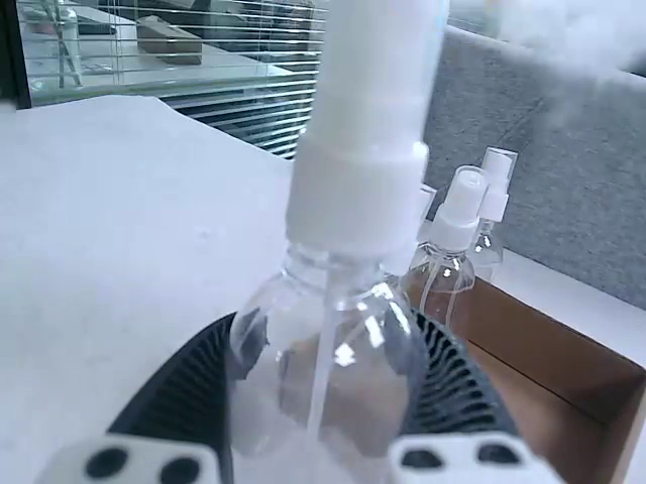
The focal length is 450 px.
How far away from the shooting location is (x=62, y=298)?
0.34 m

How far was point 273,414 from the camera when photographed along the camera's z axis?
9.6 cm

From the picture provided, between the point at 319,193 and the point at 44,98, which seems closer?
the point at 319,193

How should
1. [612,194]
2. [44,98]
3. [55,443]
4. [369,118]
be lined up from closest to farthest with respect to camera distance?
[369,118] → [55,443] → [612,194] → [44,98]

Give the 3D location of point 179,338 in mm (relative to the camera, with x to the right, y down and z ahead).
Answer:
(-112, 70, 333)

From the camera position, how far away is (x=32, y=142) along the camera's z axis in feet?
1.75

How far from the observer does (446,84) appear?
1.629ft

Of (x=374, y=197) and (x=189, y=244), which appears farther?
(x=189, y=244)

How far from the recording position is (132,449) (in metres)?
0.07

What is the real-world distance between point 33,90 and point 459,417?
2.910 feet

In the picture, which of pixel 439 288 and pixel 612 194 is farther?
pixel 612 194

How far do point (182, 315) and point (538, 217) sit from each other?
0.37 m

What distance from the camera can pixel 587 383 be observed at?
0.32 meters

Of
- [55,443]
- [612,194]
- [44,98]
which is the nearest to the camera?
[55,443]

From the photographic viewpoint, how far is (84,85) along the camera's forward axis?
836mm

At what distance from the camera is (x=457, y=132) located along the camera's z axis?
0.51 meters

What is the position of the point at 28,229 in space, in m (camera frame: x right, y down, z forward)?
(-0.266, -0.011, 0.400)

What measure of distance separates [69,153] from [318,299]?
21.53 inches

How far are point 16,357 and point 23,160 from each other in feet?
0.97

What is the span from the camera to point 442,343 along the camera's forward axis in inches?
4.33

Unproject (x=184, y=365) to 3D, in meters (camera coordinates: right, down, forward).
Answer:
(-0.032, 0.027, 0.100)

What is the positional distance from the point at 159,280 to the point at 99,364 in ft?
0.32

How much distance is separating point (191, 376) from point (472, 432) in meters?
0.06
